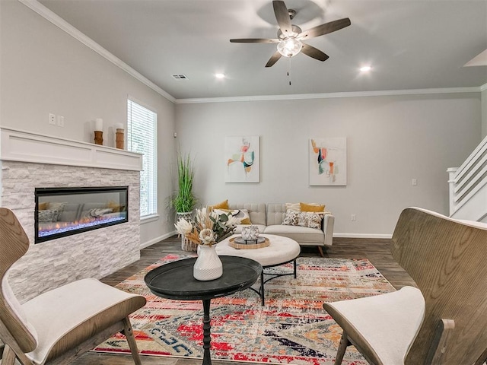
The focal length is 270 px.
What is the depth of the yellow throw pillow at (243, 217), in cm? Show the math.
Opposite edges: (234, 215), (249, 215)
Physical span ~ 25.1 cm
Span in the image = 249 - 234 = 15 px
Depth = focal length * physical span / span in the image = 270 * 25.1 / 15 = 451.8 cm
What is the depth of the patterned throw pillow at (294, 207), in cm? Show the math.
Opposite edges: (285, 207), (300, 207)
Physical span ~ 25.6 cm
Span in the image = 300 - 285 = 15 px
Depth = focal length * physical span / span in the image = 270 * 25.6 / 15 = 460.8 cm
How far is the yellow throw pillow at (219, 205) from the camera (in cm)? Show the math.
Opposite edges: (209, 207), (228, 204)
Physical span ~ 34.0 cm
Span in the image = sqrt((228 - 209)**2 + (207 - 204)**2) = 19 px
Depth = focal length * physical span / span in the image = 270 * 34.0 / 19 = 483.2 cm
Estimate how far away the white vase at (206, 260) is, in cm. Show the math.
Opposite edges: (207, 245), (207, 281)
Physical span ~ 19.9 cm
Span in the image = 281 - 245 = 36 px
Depth = focal length * physical span / span in the image = 270 * 19.9 / 36 = 149.2 cm
